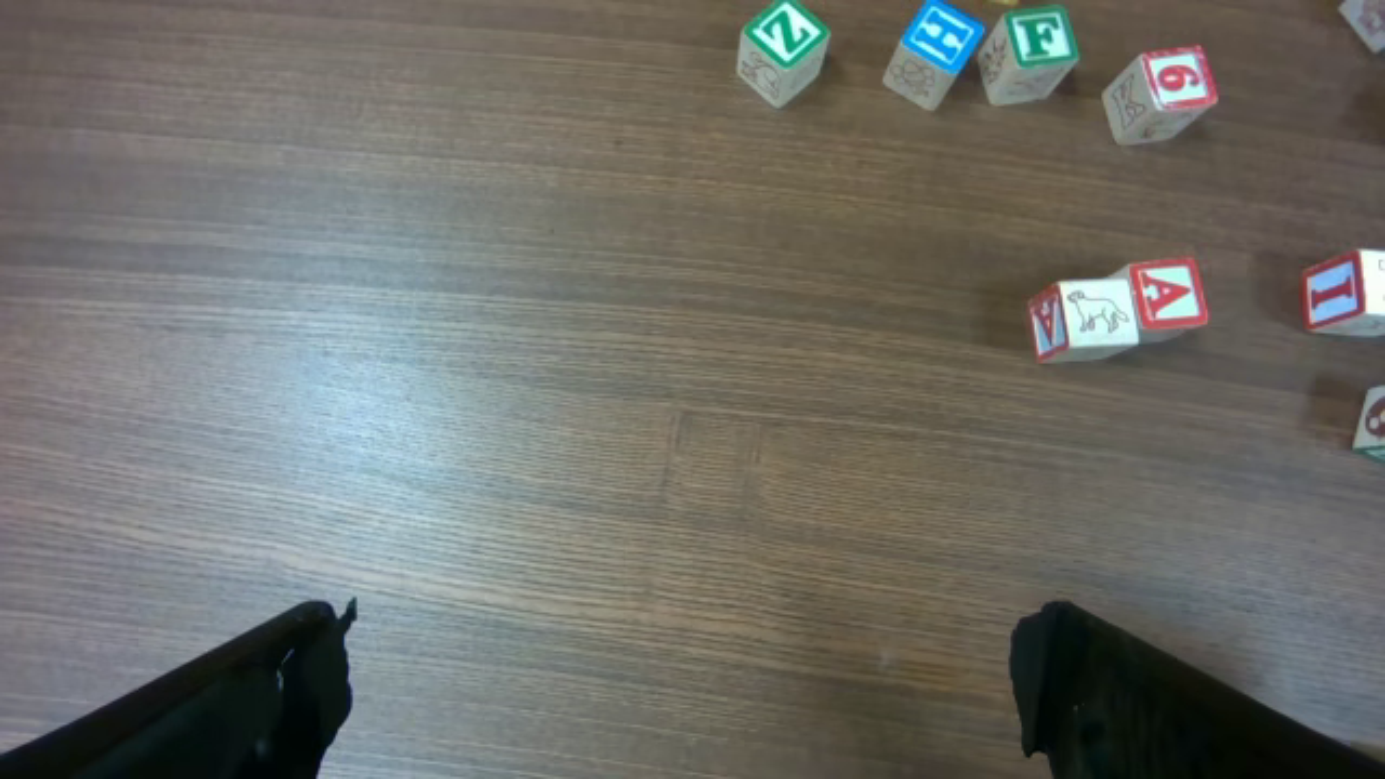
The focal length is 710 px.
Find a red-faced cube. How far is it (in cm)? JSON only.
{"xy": [1344, 282], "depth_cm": 30.0}
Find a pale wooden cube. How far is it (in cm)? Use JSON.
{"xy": [1085, 327], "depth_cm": 28.9}
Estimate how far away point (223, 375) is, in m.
0.316
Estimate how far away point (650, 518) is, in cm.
30.3
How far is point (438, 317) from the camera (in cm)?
32.1
